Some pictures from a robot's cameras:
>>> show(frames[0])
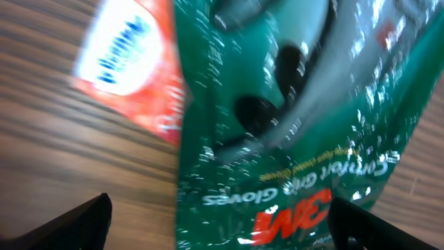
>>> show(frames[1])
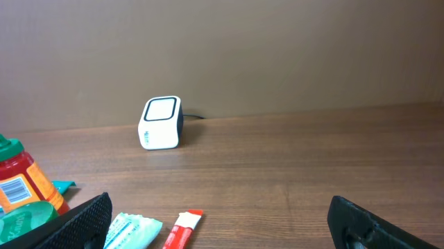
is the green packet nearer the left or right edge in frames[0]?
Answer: right
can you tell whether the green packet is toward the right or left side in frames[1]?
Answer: left
